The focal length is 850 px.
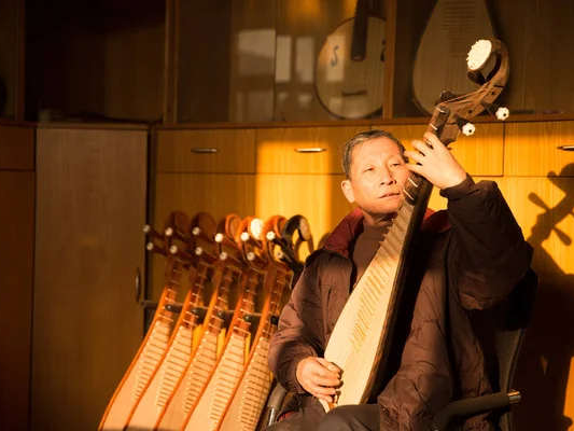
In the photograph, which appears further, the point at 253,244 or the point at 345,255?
the point at 253,244

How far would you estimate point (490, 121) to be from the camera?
8.71ft

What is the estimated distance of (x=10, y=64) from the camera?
3531mm

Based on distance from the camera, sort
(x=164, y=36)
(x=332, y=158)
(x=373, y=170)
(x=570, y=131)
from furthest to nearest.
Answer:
(x=164, y=36) → (x=332, y=158) → (x=570, y=131) → (x=373, y=170)

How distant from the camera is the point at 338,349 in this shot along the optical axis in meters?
2.00

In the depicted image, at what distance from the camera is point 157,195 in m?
3.49

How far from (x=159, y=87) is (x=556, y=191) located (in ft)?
7.44

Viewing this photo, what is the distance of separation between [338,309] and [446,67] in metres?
1.17

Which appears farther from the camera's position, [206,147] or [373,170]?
[206,147]

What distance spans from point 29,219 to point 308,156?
1.26 metres

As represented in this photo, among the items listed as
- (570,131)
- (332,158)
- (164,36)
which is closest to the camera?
(570,131)

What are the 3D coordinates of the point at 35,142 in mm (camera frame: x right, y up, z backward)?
(-1055, 304, -3534)

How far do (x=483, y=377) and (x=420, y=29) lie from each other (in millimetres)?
1446

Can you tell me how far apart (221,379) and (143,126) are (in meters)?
1.18

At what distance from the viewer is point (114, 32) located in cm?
424

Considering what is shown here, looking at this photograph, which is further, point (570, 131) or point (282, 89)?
point (282, 89)

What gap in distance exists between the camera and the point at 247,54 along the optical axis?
134 inches

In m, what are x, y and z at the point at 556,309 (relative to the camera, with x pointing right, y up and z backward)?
(0.81, -0.28, -2.56)

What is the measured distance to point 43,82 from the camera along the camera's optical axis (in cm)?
402

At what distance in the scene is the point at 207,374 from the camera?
3.04 m

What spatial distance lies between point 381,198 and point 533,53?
3.31 ft

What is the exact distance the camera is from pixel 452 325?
6.31ft

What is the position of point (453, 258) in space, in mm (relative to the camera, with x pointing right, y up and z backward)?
(379, -96, -1921)
